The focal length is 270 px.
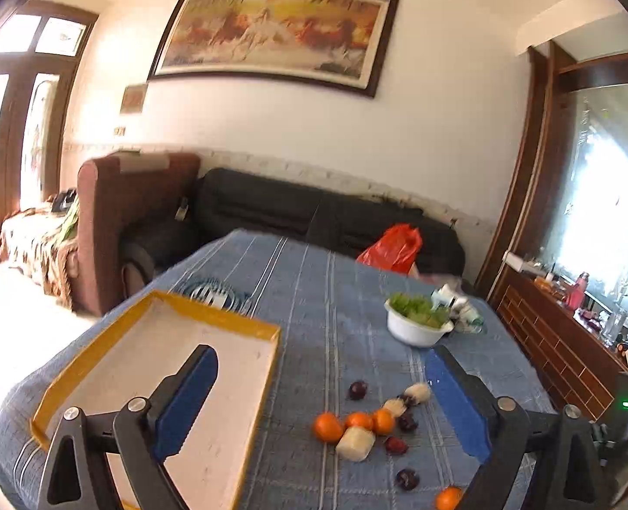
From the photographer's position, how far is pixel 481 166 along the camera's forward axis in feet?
5.407

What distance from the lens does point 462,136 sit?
1.603m

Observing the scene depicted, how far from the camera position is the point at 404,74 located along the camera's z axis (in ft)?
4.952

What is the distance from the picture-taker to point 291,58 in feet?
5.035

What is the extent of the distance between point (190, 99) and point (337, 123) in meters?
1.184

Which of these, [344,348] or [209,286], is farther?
[209,286]

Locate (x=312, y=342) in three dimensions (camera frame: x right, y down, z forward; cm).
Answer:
(-0.2, 14.8, 43.5)

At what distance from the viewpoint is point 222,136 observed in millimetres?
1779

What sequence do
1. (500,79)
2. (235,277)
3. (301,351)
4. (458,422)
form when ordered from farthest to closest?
(500,79) > (235,277) > (301,351) > (458,422)

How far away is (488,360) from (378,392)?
31.9 cm

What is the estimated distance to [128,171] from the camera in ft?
3.609

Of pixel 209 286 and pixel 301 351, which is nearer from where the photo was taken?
pixel 301 351

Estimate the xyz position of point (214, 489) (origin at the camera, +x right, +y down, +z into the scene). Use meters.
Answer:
(-0.098, 0.220, 0.167)

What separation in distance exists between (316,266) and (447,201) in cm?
146.8

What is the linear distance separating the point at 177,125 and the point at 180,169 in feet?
1.768

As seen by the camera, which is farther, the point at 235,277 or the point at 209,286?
the point at 235,277

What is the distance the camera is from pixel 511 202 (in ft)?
4.688

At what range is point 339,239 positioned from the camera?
5.312 ft

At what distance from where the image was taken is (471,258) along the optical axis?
72.91 inches

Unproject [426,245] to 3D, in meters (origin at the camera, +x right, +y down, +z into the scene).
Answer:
(0.710, -0.064, 1.592)

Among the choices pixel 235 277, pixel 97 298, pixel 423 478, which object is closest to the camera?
pixel 423 478

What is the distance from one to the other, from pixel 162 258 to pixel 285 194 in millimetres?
835

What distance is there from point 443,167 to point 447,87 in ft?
2.100
